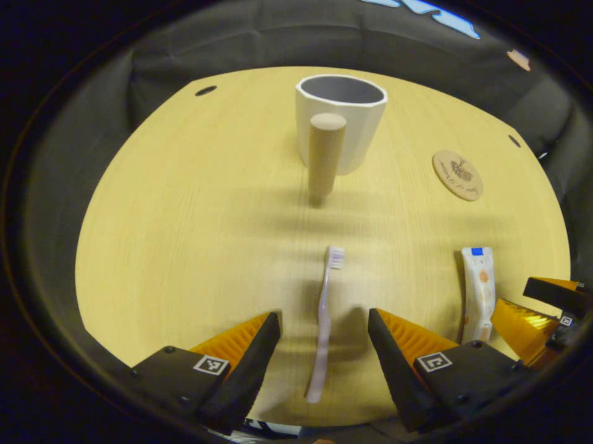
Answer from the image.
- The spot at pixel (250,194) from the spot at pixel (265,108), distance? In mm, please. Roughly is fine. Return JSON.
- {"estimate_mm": 187}
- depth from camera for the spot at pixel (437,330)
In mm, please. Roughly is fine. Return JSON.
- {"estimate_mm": 134}
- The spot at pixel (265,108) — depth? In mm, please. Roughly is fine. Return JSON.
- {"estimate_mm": 268}
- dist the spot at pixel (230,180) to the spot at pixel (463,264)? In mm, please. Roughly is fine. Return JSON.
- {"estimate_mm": 288}
